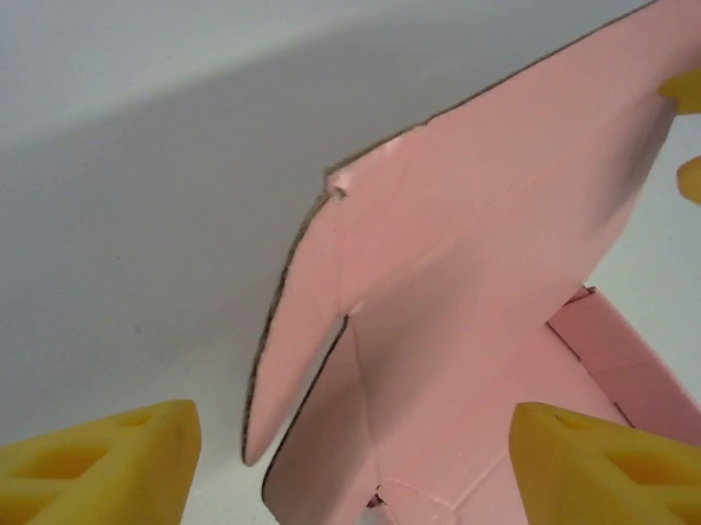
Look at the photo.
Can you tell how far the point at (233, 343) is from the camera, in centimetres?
About 20.0 cm.
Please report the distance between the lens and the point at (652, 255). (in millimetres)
I'd say 287 mm.
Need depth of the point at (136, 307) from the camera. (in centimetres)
Roughly 19.5 cm.
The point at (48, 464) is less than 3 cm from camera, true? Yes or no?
No
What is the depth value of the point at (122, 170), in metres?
0.215 m, roughly.
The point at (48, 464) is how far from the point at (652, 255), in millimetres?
They're about 337 mm apart.
